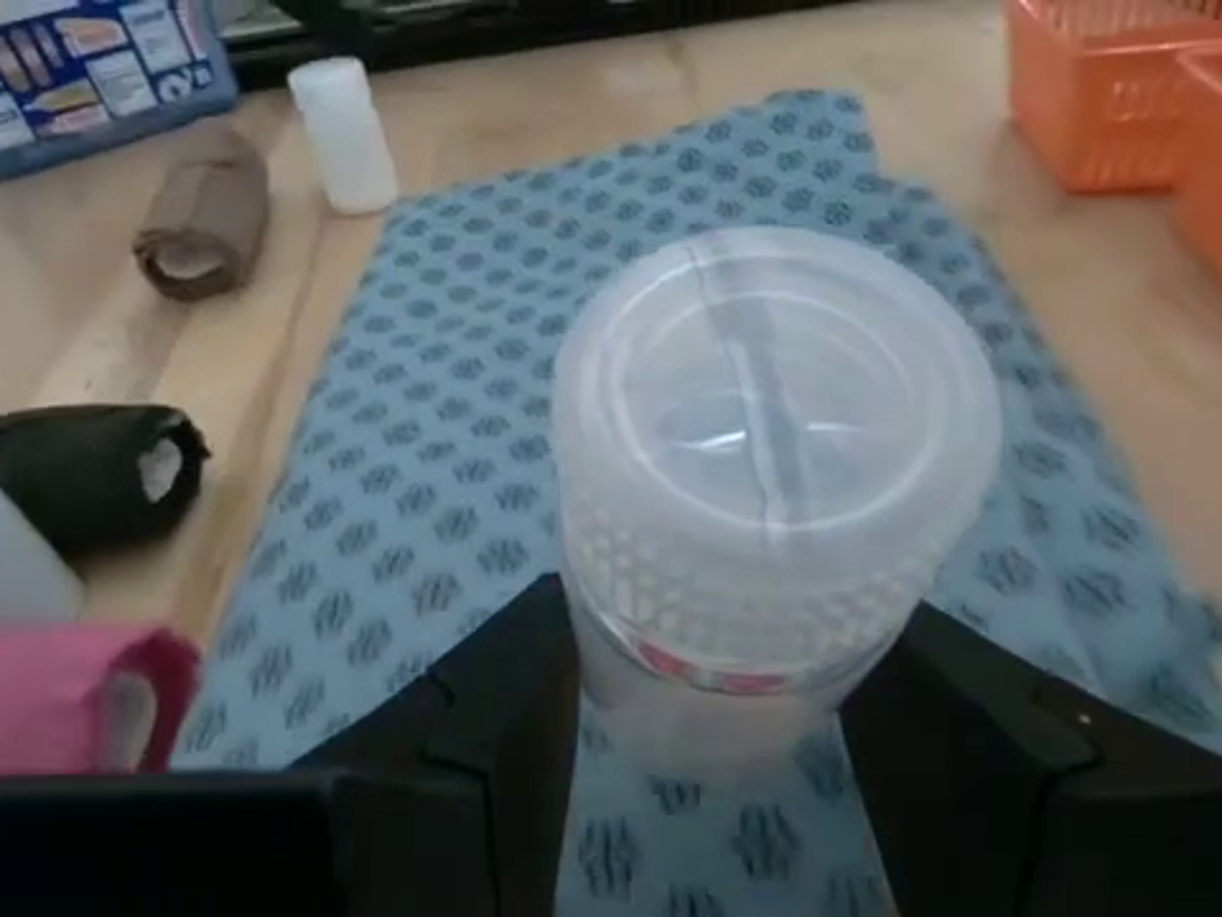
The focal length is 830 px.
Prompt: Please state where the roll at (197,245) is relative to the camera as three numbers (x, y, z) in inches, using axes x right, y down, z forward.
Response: [-6.3, -3.3, 12.2]

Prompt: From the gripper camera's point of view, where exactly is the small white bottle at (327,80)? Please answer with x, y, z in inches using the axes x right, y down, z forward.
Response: [-4.7, -6.1, 13.0]

